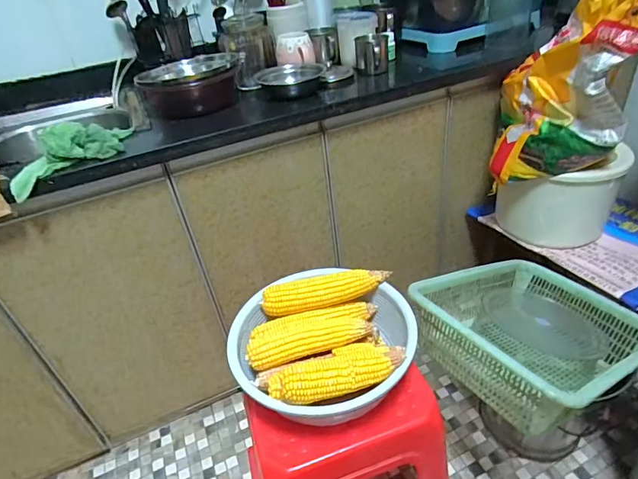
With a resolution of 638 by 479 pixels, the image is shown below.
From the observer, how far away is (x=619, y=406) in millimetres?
1064

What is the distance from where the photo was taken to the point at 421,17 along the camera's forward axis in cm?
115.7

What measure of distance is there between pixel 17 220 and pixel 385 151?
773mm

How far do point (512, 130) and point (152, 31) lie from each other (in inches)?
36.79

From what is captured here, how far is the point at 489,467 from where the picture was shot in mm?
1021

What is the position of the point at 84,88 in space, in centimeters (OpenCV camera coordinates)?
(-67.9, -43.7, 123.8)

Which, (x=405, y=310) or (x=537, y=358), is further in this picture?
(x=537, y=358)

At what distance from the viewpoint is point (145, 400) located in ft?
3.78

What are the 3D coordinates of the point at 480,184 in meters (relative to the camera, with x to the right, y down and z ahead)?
(0.477, -0.163, 1.239)

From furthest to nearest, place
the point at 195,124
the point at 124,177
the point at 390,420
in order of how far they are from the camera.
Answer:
the point at 195,124, the point at 124,177, the point at 390,420

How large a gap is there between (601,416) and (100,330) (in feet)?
3.79

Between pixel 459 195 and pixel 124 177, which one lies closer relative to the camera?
pixel 124 177

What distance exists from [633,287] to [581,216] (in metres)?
0.21

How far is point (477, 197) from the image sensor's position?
1.27 metres

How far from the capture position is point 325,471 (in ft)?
2.06

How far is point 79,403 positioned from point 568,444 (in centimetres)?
118.2

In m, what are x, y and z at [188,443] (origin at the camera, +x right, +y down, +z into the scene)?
(-0.356, 0.558, 1.165)

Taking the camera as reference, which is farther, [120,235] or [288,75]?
[288,75]

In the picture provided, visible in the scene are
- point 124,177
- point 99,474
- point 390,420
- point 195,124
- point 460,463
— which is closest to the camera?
point 390,420

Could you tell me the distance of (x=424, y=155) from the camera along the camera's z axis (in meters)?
1.10

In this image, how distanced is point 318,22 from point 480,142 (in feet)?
1.81

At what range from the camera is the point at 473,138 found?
114.3 cm

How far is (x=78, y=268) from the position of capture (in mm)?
872
